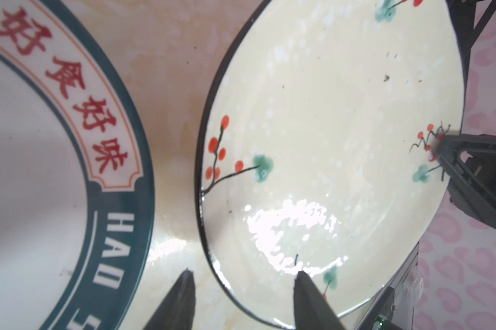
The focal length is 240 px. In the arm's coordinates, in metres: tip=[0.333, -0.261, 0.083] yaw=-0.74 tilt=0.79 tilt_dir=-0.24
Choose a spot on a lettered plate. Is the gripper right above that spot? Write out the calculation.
Lettered plate: at (32, 186)
Where the gripper would land: (222, 272)
Error right in the picture ≈ -0.058 m
Error up in the picture ≈ 0.034 m
Picture right, in the arm's axes = (cos(yaw), sin(yaw)) = (cos(-0.74), sin(-0.74)) = (0.738, -0.674)
Picture up, in the arm's axes = (-sin(yaw), cos(yaw)) = (0.674, 0.738)
Move = error right × picture right + error up × picture up = -0.058 × (0.738, -0.674) + 0.034 × (0.674, 0.738) = (-0.020, 0.064) m
Goal = tip + move = (0.333, -0.261) + (-0.020, 0.064) = (0.313, -0.197) m
Distance to move = √((-0.020)² + 0.064²) = 0.067 m
Lined up (within 0.02 m)? 0.067 ≥ 0.02, so no
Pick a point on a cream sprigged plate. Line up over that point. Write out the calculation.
Cream sprigged plate: at (333, 106)
Where the gripper would land: (222, 272)
Error right in the picture ≈ 0.070 m
Error up in the picture ≈ 0.067 m
Picture right, in the arm's axes = (cos(yaw), sin(yaw)) = (cos(-0.74), sin(-0.74)) = (0.738, -0.674)
Picture up, in the arm's axes = (-sin(yaw), cos(yaw)) = (0.674, 0.738)
Move = error right × picture right + error up × picture up = 0.070 × (0.738, -0.674) + 0.067 × (0.674, 0.738) = (0.097, 0.002) m
Goal = tip + move = (0.333, -0.261) + (0.097, 0.002) = (0.430, -0.259) m
Distance to move = √(0.097² + 0.002²) = 0.097 m
Lined up already (within 0.02 m)? 0.097 ≥ 0.02, so no
